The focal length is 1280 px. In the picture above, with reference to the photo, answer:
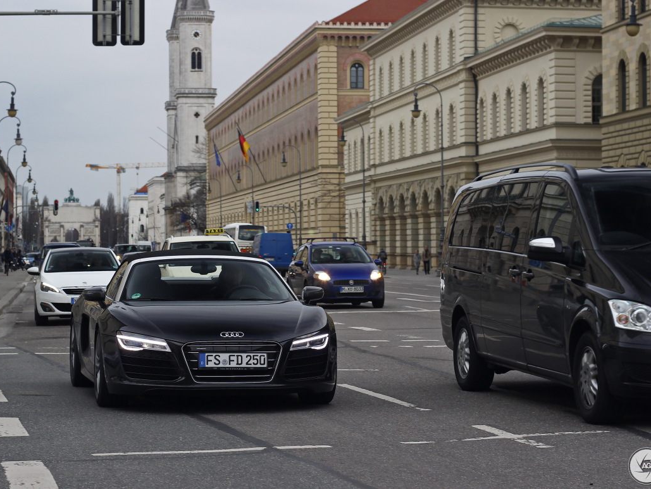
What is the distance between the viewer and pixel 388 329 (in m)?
22.4

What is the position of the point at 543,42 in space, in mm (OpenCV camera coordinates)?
(9911, -9150, 58161)

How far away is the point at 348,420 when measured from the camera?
9.84 m

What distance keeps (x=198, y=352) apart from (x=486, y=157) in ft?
185

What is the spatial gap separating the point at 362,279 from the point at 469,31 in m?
41.7

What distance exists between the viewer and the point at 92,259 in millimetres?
25610

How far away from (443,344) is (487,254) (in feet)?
23.9

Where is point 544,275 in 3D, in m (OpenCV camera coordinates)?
(1.75, 0.25, 10.25)

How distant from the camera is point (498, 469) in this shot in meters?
7.53

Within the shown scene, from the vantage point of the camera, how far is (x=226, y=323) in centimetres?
1010

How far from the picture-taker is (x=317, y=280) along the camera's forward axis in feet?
97.6

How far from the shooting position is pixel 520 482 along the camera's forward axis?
712cm

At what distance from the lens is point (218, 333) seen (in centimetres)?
996

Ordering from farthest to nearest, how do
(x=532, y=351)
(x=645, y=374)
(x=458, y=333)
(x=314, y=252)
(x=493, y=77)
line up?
(x=493, y=77), (x=314, y=252), (x=458, y=333), (x=532, y=351), (x=645, y=374)

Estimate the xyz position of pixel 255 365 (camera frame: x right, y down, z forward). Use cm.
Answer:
(-55, 94, 1002)

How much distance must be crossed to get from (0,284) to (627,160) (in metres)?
25.0

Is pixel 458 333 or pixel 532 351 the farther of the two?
pixel 458 333

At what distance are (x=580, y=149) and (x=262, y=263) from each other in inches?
1855

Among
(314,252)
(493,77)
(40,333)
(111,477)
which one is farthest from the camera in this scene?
(493,77)

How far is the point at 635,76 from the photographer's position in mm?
48580

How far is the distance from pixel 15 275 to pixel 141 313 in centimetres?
5993

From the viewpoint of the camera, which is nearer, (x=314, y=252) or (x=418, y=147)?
(x=314, y=252)
